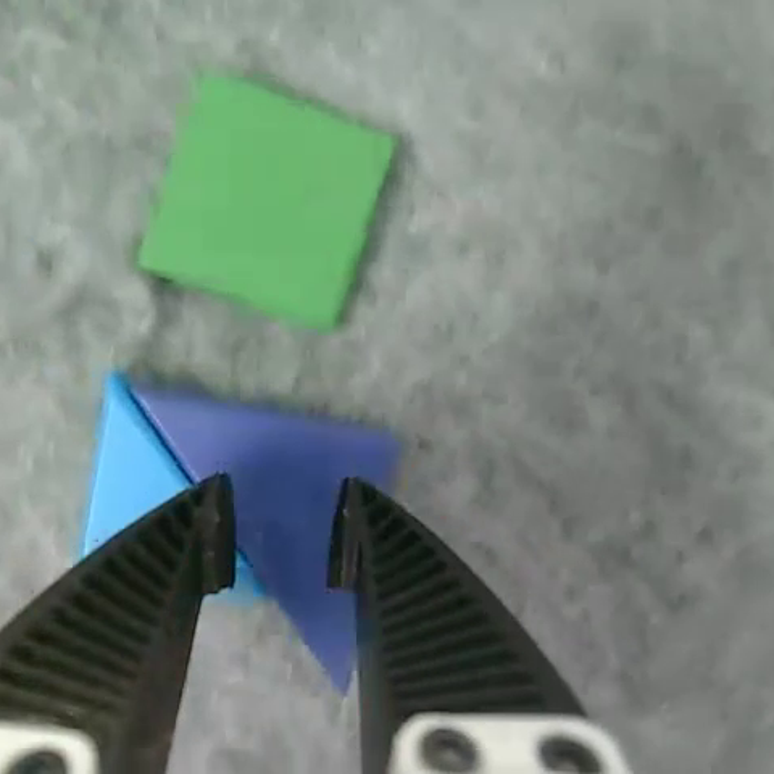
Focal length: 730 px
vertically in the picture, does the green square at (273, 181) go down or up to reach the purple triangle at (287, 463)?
down
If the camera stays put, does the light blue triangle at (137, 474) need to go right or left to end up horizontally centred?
right
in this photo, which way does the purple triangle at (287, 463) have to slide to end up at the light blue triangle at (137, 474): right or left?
left
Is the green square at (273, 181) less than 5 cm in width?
yes
